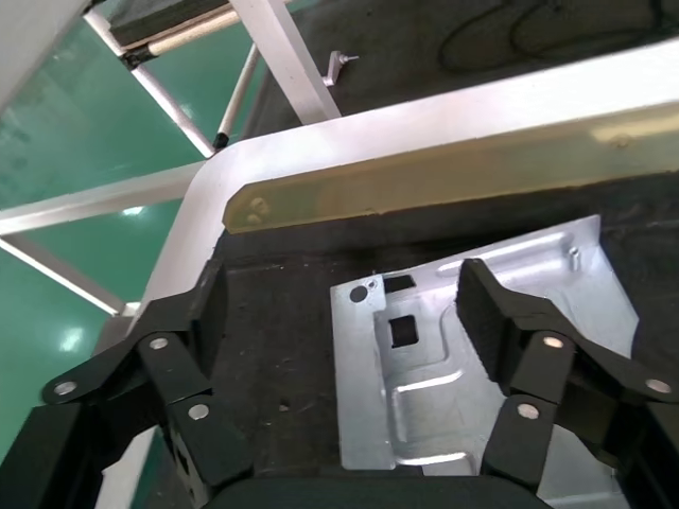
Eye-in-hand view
Tell me the distance between the camera and the surface at <678, 266>. Tell me briefly.
About 183 millimetres.

Depth of the surface at <5, 237> from the viewer? Tell me briefly.
Approximately 819 millimetres.

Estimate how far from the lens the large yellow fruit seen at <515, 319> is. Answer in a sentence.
I'd need a view that shows the large yellow fruit, and this one doesn't.

what depth is the tan strip seen at <502, 171> at
Tell me briefly.
Around 242 millimetres.

At which pixel can you see a bracket, and how far away, in mm?
<427, 371>, 201 millimetres

